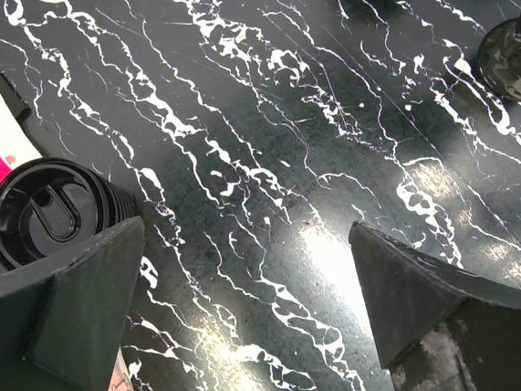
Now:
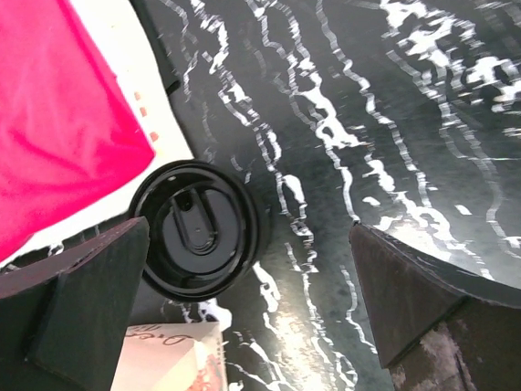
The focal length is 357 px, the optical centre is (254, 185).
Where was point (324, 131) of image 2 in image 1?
[166, 126]
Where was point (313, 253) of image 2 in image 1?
[178, 228]
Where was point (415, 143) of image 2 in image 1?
[239, 122]
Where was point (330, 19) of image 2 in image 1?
[153, 39]
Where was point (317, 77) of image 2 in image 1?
[152, 85]
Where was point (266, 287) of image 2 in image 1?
[144, 267]
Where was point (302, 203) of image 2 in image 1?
[160, 188]
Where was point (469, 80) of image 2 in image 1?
[268, 68]
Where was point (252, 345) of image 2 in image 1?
[142, 323]
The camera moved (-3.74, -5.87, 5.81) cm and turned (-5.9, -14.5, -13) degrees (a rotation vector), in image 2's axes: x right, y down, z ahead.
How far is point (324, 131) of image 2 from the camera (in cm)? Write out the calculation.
Match in image 1: (166, 126)
Lens distortion: small
With the camera's turn undone = (166, 126) rotated by (5.9, 14.5, 13) degrees = (276, 81)
Disparity in y = 81 - 131 = -50 px
Pixels from centre = 81 - 185 = -104 px
Depth = (focal length * move down - pixels from centre * move ahead) / disparity = (357 * (-5.87) - (-104) * 5.81) / (-50) = (-2095.59 - (-604.24)) / (-50) = -1491.35 / (-50) = 29.8 cm
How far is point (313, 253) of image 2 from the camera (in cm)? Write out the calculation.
Match in image 1: (178, 228)
Lens distortion: small
With the camera's turn undone = (178, 228) rotated by (5.9, 14.5, 13) degrees = (266, 183)
Disparity in y = 183 - 253 = -70 px
Pixels from centre = 183 - 185 = -2 px
Depth = (focal length * move down - pixels from centre * move ahead) / disparity = (357 * (-5.87) - (-2) * 5.81) / (-70) = (-2095.59 - (-11.62)) / (-70) = -2083.97 / (-70) = 29.8 cm
